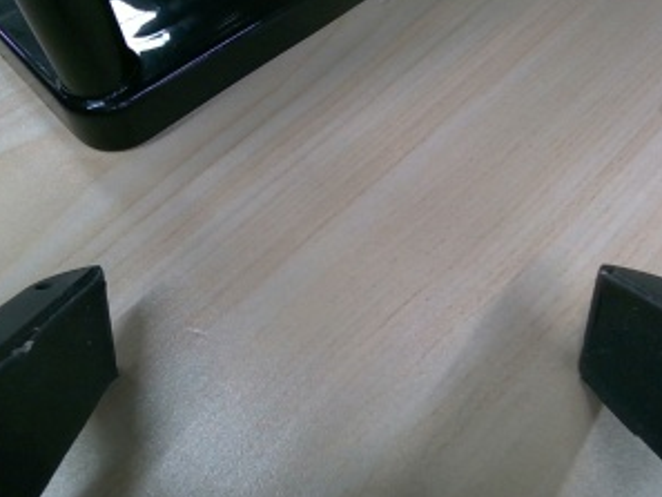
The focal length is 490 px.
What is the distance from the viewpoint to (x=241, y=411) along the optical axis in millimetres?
92

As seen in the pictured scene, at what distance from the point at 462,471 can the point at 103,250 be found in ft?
0.282

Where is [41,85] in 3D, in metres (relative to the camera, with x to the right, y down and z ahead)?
(-0.069, -0.039, 0.111)

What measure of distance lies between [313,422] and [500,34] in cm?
12.1

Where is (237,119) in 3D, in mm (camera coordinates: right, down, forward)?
(-24, -33, 123)

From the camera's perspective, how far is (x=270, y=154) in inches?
4.68

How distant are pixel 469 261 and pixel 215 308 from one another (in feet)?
0.185

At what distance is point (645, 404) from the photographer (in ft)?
0.250

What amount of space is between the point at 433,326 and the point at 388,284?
1.3 centimetres

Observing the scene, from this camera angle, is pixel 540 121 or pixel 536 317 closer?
pixel 536 317

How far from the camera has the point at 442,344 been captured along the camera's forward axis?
10.1 cm

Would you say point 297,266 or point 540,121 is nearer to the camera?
point 297,266

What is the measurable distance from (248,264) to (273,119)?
0.041 meters

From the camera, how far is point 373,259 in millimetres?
108

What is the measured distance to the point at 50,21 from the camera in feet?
0.297

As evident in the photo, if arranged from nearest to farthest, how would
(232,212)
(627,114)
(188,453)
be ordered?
(188,453) → (232,212) → (627,114)

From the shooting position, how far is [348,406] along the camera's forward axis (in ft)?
0.307

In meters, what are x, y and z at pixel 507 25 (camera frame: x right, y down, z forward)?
(0.052, -0.066, 0.146)

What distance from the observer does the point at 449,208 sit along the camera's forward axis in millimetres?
116

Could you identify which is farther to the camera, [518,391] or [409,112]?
[409,112]

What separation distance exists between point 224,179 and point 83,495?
2.80 inches

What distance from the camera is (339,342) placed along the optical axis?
9.9cm

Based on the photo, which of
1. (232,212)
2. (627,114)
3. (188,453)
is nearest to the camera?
(188,453)
